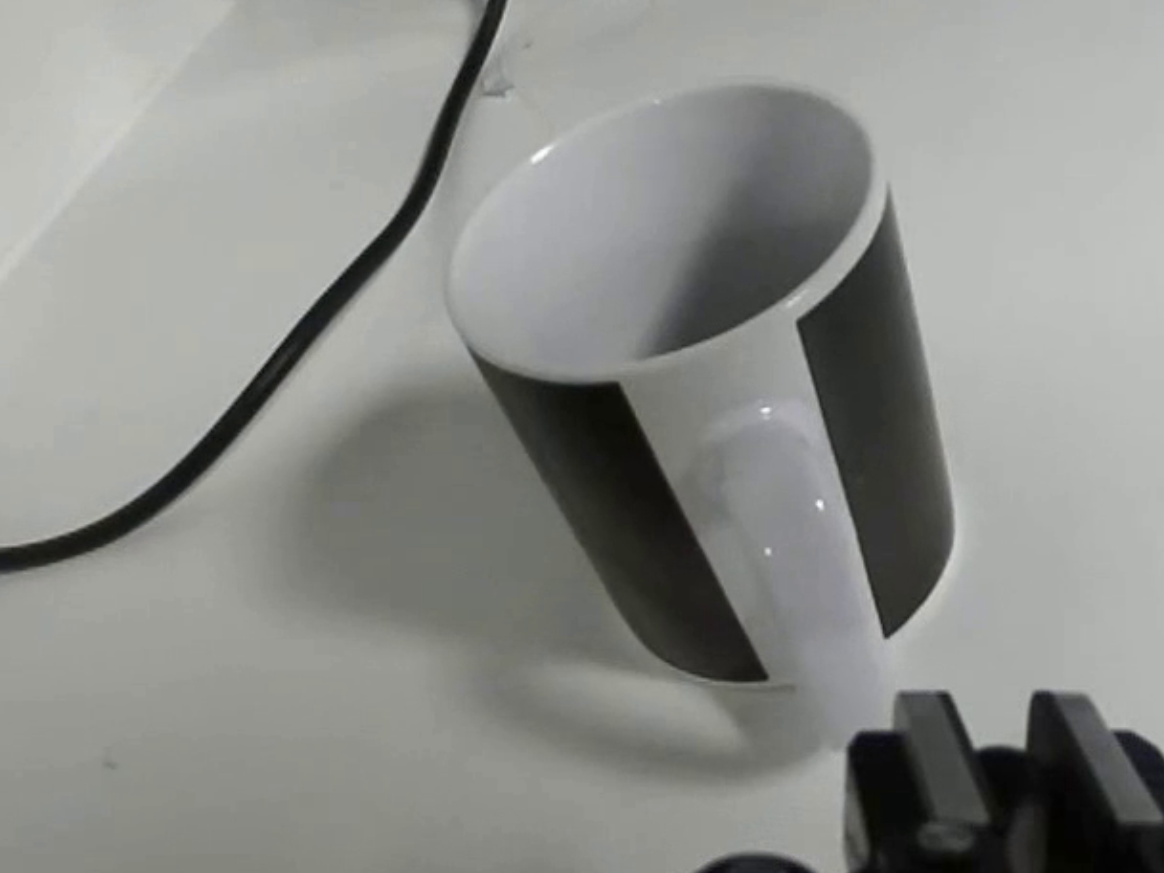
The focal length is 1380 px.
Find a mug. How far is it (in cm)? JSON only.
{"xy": [745, 454], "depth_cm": 23.8}
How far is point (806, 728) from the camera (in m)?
0.30
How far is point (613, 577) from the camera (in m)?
0.30
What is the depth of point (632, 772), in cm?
30.8
